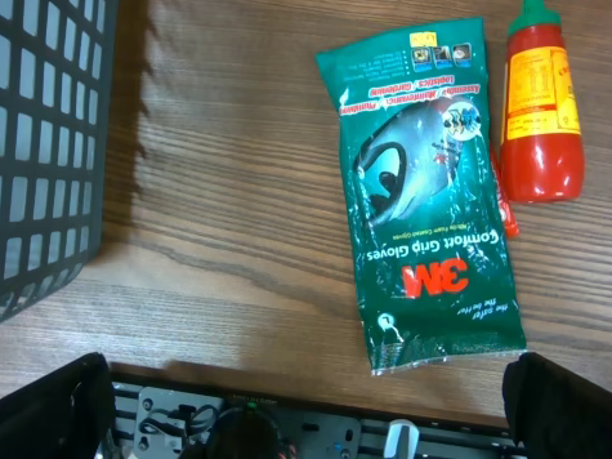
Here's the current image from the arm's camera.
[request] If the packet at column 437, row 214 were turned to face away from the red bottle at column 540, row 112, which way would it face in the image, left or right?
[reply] Left
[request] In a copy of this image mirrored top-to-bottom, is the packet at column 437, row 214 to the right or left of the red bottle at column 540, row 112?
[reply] Left
